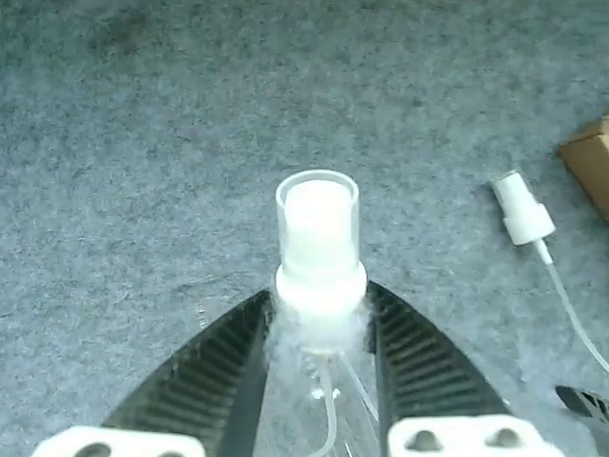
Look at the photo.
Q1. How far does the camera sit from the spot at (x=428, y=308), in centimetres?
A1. 27.7 centimetres, roughly.

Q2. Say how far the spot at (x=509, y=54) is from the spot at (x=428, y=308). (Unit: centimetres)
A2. I'd say 15.7 centimetres.

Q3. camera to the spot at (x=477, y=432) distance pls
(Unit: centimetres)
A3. Roughly 7.6 centimetres.

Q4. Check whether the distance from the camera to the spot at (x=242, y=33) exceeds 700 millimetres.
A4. no

